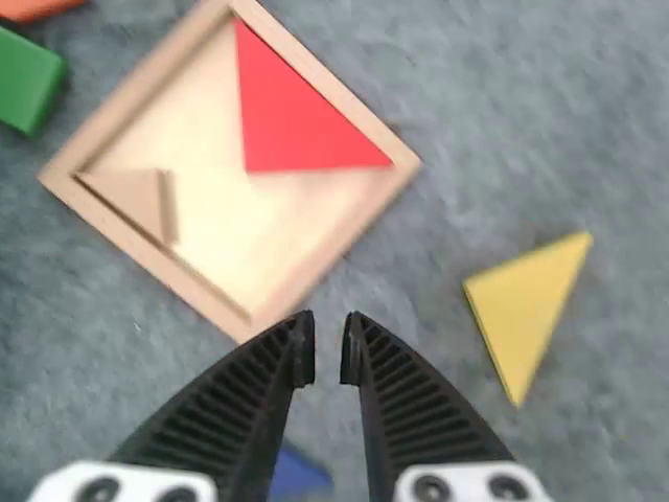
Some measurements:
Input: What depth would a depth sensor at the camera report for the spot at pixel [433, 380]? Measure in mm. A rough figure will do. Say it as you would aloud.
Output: One hundred two millimetres
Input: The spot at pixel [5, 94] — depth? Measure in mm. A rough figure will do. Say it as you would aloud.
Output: Two hundred one millimetres
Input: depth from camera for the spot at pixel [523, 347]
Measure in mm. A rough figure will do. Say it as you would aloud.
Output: Two hundred thirty-three millimetres
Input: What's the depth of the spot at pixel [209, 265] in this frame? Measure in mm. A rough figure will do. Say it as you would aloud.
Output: Two hundred twenty millimetres
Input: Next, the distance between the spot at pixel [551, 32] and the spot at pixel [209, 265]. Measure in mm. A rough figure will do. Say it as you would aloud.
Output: Two hundred one millimetres
